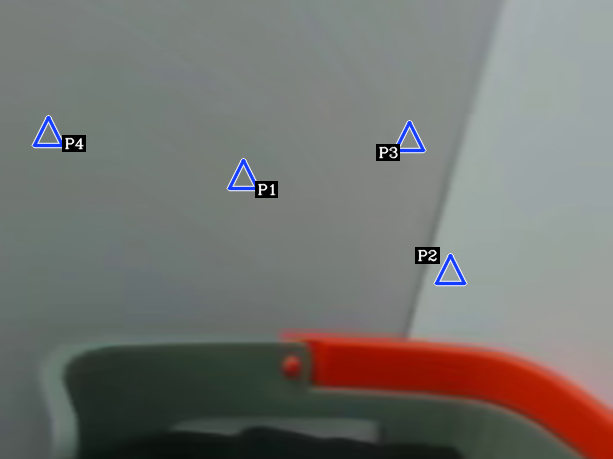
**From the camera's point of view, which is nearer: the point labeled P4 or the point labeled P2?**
The point labeled P4.

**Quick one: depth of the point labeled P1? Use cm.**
72.7 centimeters.

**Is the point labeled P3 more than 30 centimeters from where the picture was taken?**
Yes.

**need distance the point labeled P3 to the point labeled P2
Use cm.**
7.6 centimeters.

